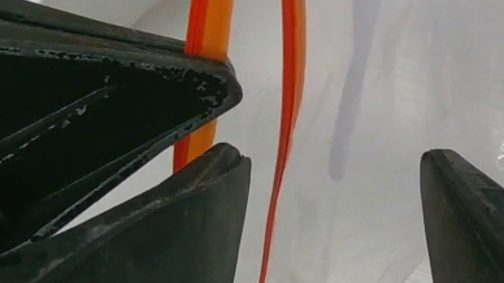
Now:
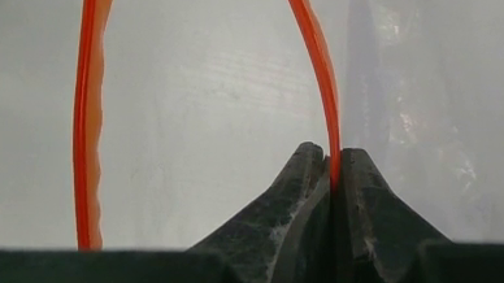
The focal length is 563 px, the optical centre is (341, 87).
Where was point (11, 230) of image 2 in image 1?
hidden
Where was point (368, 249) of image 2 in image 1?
on the gripper
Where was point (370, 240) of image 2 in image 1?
on the gripper
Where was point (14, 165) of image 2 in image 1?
hidden
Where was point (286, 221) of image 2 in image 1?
on the gripper
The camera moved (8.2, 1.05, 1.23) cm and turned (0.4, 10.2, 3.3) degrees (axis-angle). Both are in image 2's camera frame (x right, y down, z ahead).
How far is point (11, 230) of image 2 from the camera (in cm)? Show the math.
Same point in image 1: hidden, so can't triangulate
Depth ≈ 41.6 cm
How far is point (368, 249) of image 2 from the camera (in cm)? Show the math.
Same point in image 1: it moves with the camera, so can't triangulate
Depth ≈ 8.0 cm
